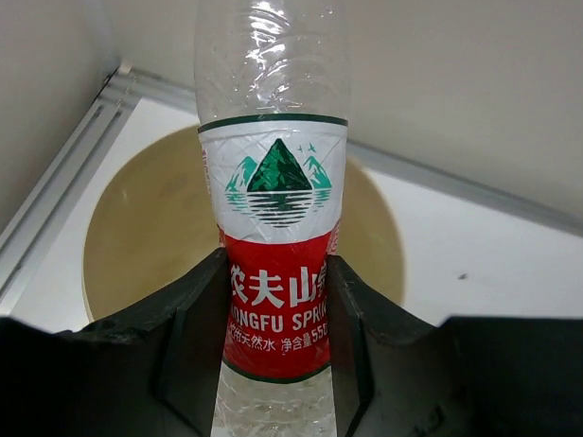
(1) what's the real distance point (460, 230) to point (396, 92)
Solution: 24.9 centimetres
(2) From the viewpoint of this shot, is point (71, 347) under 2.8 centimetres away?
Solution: nope
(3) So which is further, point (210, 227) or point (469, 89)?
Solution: point (469, 89)
